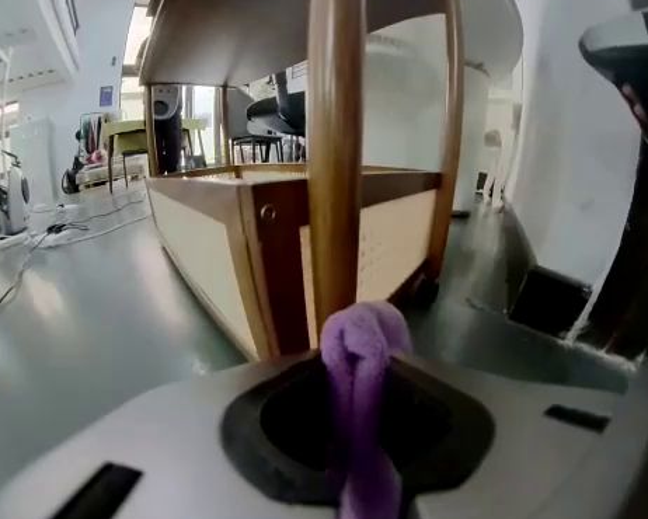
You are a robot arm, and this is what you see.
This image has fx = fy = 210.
How much extra distance from the camera does the spot at pixel (282, 101) have compared with the spot at pixel (450, 190)?
About 42 centimeters

Is the spot at pixel (497, 208) set back farther from the camera than the spot at pixel (302, 100)? Yes or no?
Yes

Find how much deeper the spot at pixel (471, 213) is than the spot at pixel (438, 208) in this image.
About 72 centimeters

The spot at pixel (450, 100) and the spot at pixel (282, 101): distance?
About 67 centimeters

what depth is the spot at pixel (450, 100) at
About 18 centimeters

